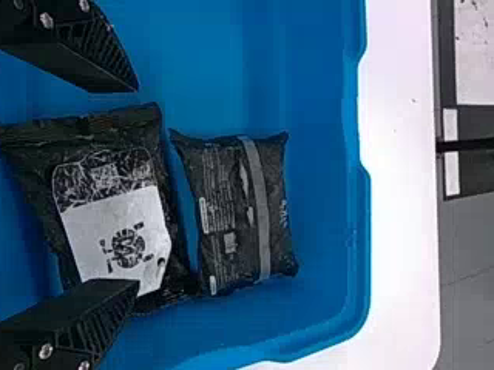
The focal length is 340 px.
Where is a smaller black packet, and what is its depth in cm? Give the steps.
Location: (236, 224)
Edges: (229, 136), (241, 285)
Size in pixels = √((241 − 229)² + (285 − 136)²) = 149 px
True size ≈ 10.1 cm
Depth = focal length × true size ÷ size in pixels = 340 × 10.1 ÷ 149 = 23.0 cm
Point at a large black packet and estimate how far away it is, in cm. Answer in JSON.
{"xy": [119, 232], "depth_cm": 20.1}
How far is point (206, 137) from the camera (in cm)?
26.0
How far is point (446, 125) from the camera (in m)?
1.552
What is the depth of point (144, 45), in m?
0.235
